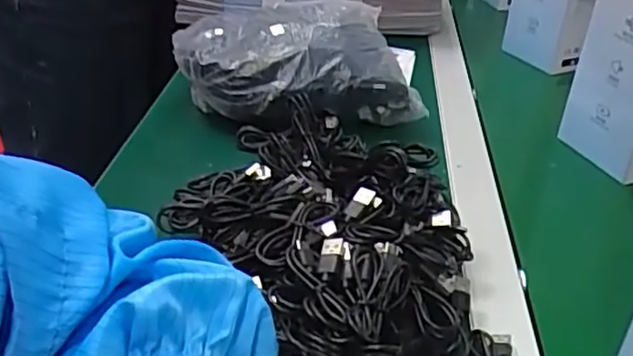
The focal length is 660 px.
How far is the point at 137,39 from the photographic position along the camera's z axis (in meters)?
0.891

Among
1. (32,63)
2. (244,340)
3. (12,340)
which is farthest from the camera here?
(32,63)

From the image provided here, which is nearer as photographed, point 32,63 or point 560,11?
point 560,11

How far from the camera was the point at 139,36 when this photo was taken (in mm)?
889

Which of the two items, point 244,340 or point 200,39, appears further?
point 200,39

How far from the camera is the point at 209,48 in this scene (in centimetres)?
62.1

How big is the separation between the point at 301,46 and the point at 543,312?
0.420 m

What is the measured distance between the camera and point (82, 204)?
1.012 ft

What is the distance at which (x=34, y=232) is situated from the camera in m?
0.266

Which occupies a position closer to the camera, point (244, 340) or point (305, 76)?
point (244, 340)

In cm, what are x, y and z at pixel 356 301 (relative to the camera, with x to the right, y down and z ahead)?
(2.2, 6.9, 37.0)

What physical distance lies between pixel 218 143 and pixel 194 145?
0.99 inches

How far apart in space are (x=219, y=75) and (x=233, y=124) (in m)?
0.061

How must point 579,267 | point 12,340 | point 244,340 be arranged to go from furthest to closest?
point 579,267 → point 244,340 → point 12,340

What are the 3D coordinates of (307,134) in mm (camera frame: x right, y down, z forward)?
(-8, -36, 543)

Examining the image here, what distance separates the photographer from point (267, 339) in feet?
1.067

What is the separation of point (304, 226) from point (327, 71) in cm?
24.2

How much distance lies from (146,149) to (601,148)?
452mm

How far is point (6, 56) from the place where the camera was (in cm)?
92.3

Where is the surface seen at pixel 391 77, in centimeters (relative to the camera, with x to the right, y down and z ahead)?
(7.2, -9.7, 63.4)

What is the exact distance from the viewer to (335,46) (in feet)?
2.063

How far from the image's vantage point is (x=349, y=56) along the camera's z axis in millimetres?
636
